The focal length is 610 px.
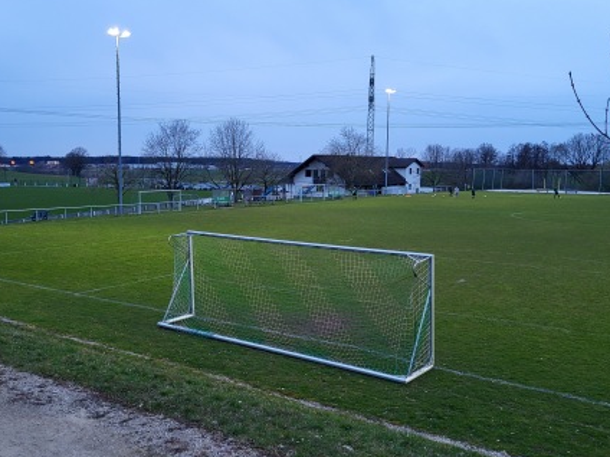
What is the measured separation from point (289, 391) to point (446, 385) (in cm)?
210

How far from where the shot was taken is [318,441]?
550 centimetres

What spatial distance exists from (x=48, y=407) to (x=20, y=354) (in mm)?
2003

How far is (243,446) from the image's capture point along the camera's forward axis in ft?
17.7

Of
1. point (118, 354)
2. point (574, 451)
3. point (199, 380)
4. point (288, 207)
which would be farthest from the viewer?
point (288, 207)

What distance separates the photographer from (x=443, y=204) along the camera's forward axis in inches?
1975

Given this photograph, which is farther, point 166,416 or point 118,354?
point 118,354

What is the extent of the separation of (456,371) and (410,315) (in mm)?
2692

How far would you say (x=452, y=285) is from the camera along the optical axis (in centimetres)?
1536

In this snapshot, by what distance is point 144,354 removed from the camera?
9227 millimetres

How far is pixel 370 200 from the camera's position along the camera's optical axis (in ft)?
187

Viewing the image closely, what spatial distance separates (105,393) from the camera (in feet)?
21.7

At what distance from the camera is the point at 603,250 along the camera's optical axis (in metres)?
22.0

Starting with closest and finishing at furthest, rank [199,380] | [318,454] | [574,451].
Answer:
[318,454], [574,451], [199,380]

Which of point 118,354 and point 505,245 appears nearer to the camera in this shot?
point 118,354

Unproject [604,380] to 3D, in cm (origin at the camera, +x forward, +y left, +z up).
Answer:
(854, -403, -205)

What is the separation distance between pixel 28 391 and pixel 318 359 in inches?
163

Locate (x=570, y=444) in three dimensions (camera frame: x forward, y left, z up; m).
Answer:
(6.44, -2.70, -2.21)

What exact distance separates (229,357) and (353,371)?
6.32 feet

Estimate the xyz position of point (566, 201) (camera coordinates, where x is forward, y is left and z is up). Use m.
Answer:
(55.62, -22.91, 2.34)

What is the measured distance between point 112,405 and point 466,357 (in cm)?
552

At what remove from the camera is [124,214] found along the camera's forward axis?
1457 inches

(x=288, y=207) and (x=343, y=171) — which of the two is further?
(x=343, y=171)
